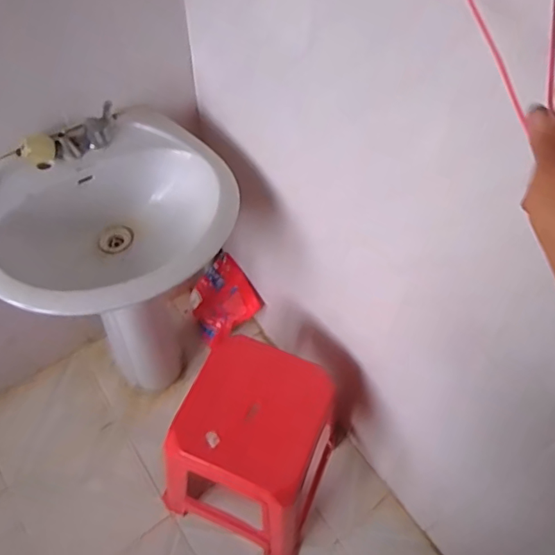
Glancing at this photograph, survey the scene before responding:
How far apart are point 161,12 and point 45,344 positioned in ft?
3.334

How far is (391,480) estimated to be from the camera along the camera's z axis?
1399mm

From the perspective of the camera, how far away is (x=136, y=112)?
3.774ft

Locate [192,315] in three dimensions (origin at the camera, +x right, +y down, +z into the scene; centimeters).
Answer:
(-26.8, 11.7, 166.5)

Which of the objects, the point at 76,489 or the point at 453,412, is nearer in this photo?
the point at 453,412

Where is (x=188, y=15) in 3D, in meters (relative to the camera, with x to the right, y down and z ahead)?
(-0.177, -0.529, 1.021)

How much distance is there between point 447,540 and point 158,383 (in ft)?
3.000

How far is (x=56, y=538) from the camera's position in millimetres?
1373

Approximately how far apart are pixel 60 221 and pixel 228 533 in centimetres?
87.4

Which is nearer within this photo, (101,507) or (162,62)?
(162,62)

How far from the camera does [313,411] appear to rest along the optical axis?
1036 mm

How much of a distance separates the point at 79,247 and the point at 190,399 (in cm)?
38.5

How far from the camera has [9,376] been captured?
1.556 metres

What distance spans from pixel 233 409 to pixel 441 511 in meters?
0.683

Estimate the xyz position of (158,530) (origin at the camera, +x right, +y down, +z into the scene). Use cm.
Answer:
(-30.6, 65.8, 139.0)

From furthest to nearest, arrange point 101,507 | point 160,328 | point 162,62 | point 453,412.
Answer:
point 160,328, point 101,507, point 453,412, point 162,62

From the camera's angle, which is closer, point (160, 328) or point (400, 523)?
point (400, 523)

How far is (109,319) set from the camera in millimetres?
1525

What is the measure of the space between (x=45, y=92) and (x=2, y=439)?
97.4 centimetres

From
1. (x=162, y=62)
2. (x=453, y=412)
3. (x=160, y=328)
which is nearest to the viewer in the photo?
(x=162, y=62)

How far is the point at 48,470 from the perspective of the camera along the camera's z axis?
1439 mm

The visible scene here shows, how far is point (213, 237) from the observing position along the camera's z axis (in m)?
0.956

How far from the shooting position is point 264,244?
141.6 cm
